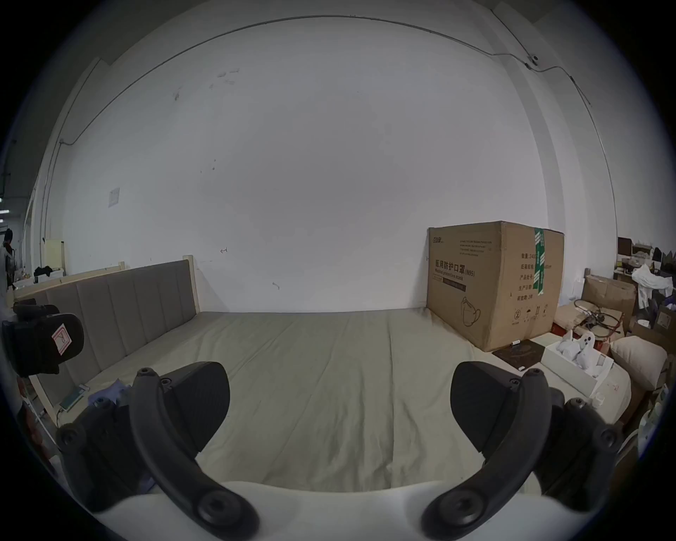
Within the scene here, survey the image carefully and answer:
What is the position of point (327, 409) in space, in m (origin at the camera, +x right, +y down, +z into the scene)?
(-0.025, 0.345, 0.422)

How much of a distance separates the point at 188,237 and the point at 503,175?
7.543 ft

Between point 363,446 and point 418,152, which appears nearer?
point 363,446

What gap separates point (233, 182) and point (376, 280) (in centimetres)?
106.4

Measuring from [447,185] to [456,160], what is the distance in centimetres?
21.3

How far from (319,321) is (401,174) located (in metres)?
0.968

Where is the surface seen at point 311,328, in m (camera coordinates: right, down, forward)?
(-0.130, 0.275, 0.933)

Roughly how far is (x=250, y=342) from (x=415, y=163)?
132.6 centimetres

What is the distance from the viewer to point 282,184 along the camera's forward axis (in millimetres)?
1069

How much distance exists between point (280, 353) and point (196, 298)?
2.777 ft

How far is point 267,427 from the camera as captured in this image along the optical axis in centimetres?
35.1

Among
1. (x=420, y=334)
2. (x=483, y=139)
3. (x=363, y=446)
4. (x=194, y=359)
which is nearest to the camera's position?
(x=363, y=446)

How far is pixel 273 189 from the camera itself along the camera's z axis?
1071 mm

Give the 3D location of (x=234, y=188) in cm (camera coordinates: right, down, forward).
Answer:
(-63.5, -50.5, 105.6)

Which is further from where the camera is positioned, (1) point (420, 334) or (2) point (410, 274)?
(2) point (410, 274)

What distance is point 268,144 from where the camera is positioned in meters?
1.023

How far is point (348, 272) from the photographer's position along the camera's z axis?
116.1cm

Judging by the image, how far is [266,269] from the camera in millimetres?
1138

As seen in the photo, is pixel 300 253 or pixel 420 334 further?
pixel 300 253

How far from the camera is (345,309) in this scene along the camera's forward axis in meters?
1.191

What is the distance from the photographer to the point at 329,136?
1.030 metres

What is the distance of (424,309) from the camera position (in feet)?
3.733

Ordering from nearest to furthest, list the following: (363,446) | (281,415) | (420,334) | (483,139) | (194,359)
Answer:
(363,446) < (281,415) < (194,359) < (420,334) < (483,139)
